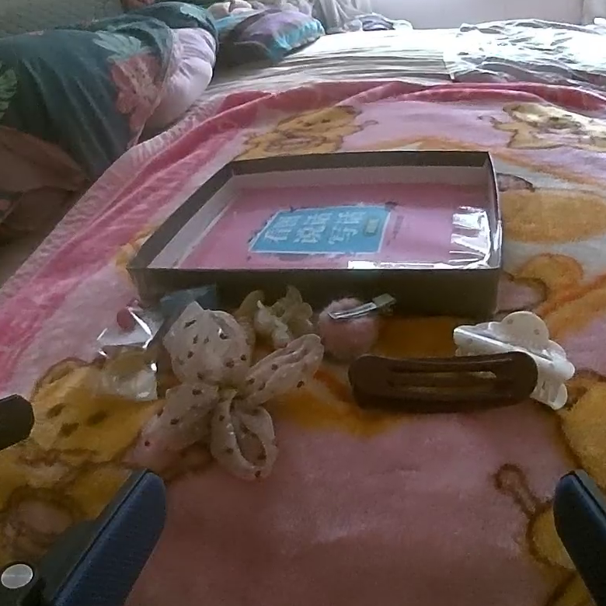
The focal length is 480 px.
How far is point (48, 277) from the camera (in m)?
0.47
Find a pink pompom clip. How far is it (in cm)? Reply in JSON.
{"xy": [346, 321], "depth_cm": 29.6}
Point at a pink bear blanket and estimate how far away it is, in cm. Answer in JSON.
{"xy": [381, 517], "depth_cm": 22.8}
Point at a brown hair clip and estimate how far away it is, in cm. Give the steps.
Position in the image: (443, 382)
Endpoints: (350, 385), (537, 381)
Apparent size = √((537 − 350)² + (385 − 381)²) = 187 px
Physical size ≈ 10.5 cm
Depth = focal length × physical size ÷ apparent size = 480 × 10.5 ÷ 187 = 27.0 cm
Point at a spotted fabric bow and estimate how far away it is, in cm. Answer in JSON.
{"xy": [230, 392], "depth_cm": 27.1}
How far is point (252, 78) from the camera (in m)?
1.11
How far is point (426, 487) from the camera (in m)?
0.24
